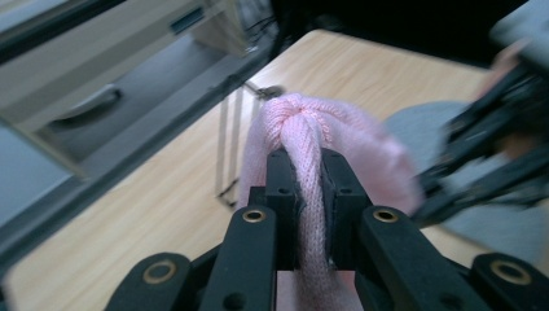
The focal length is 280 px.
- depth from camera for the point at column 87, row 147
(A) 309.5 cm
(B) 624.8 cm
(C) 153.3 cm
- C
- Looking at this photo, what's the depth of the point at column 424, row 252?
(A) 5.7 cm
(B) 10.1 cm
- A
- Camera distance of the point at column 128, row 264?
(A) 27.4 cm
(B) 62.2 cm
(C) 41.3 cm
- C
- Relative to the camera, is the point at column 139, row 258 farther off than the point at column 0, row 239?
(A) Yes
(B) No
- B
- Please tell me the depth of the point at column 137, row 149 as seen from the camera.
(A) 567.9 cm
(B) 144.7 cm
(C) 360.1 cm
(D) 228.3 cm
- B
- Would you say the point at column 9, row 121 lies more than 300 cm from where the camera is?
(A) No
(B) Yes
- A
